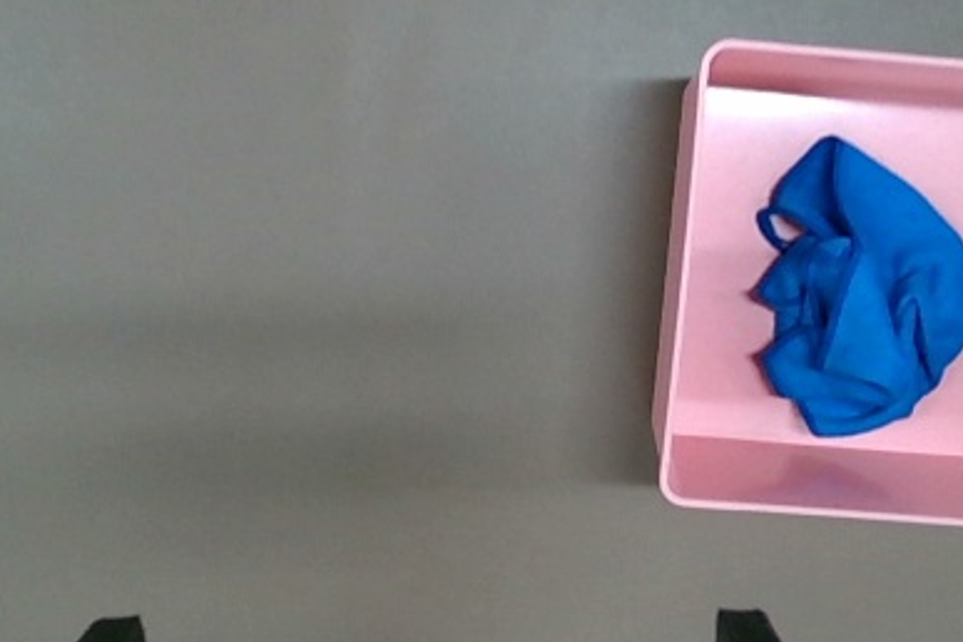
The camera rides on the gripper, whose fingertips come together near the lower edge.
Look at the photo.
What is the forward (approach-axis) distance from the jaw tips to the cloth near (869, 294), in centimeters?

38.3 centimeters ahead.

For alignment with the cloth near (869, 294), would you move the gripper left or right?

For the cloth near (869, 294), it's right.

